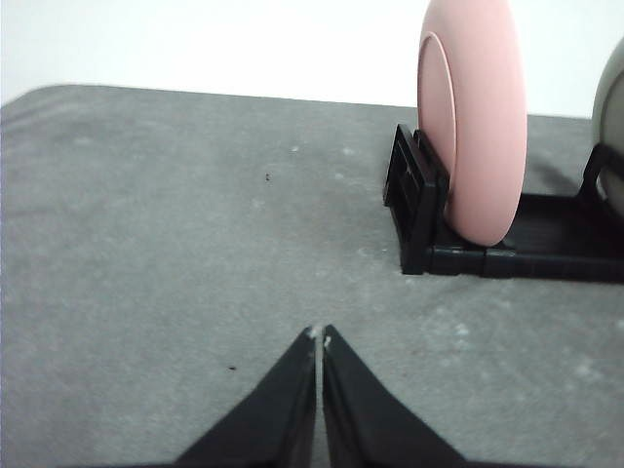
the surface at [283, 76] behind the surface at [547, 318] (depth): 37.5 centimetres.
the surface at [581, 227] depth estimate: 41.6 centimetres.
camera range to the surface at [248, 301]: 30.3 centimetres.
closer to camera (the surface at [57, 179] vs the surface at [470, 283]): The surface at [470, 283].
